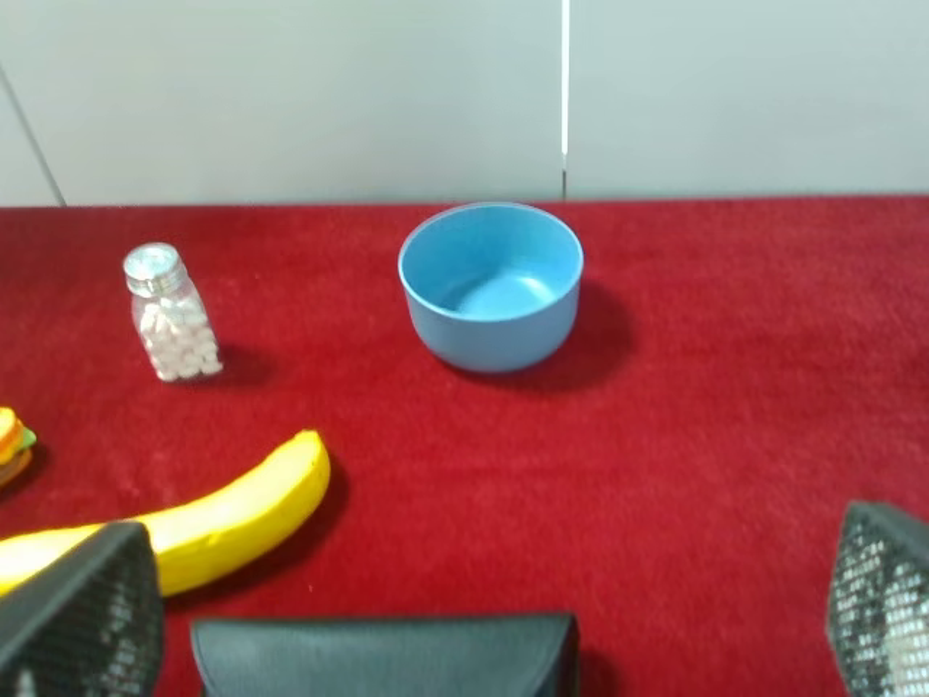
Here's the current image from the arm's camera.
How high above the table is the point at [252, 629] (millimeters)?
Roughly 34 millimetres
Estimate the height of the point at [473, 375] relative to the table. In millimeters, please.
Roughly 0 millimetres
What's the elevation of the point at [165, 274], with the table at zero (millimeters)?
Roughly 82 millimetres
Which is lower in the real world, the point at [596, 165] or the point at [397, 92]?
The point at [596, 165]
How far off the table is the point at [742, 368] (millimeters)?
Roughly 0 millimetres
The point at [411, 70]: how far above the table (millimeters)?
Roughly 101 millimetres
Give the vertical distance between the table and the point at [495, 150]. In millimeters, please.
Roughly 36 millimetres
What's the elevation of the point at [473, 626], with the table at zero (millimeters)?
Roughly 36 millimetres
